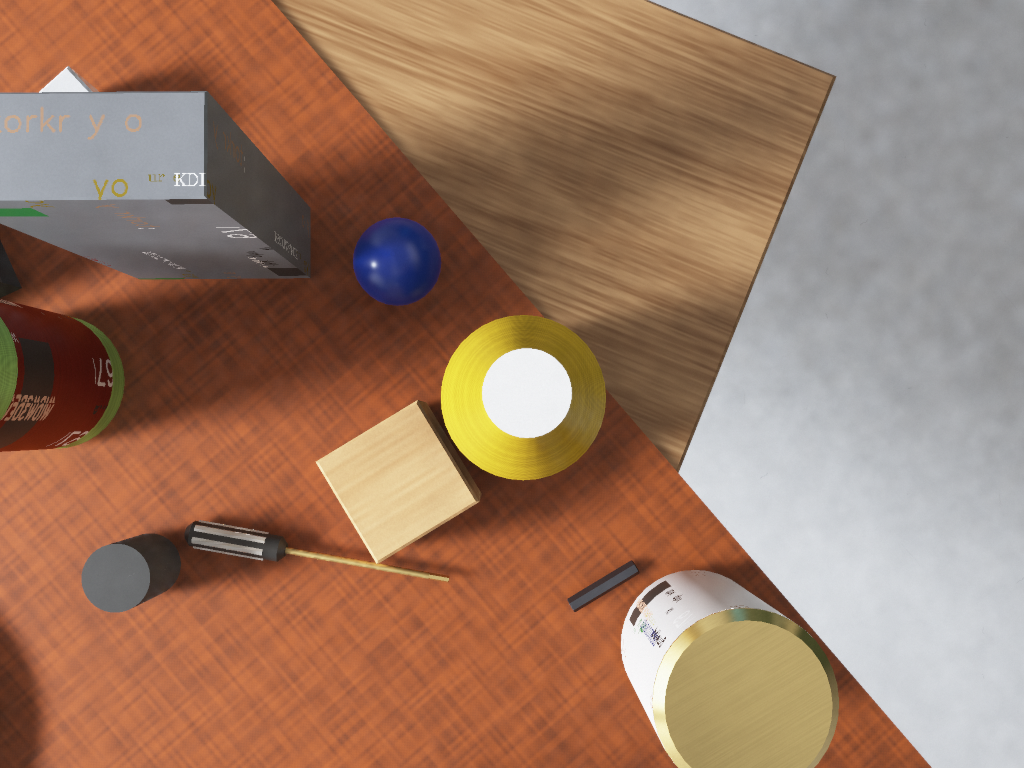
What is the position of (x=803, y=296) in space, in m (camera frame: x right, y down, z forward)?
(0.419, -0.126, 1.391)

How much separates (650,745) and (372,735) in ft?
0.46

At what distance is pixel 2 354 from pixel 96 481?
0.435ft

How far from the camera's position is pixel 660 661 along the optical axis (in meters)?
0.39

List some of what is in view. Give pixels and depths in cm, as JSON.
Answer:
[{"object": "block", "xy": [399, 480], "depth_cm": 43.7}, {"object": "screwdriver", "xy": [274, 548], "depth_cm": 47.6}]

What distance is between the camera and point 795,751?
37.9 cm

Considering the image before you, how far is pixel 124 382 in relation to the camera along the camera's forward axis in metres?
0.49

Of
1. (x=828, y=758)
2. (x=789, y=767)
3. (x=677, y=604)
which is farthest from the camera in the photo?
(x=828, y=758)

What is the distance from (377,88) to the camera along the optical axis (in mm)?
502

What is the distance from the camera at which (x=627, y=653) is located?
18.08 inches

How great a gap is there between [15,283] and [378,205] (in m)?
0.19

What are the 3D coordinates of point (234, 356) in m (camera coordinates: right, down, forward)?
(-0.141, -0.014, 0.493)

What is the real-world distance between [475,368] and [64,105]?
0.16 meters

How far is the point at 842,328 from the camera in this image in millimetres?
1390

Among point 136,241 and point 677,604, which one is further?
point 677,604

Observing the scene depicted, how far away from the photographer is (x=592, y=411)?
1.200 feet

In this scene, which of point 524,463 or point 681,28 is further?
point 681,28

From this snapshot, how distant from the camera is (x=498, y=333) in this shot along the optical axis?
0.36m
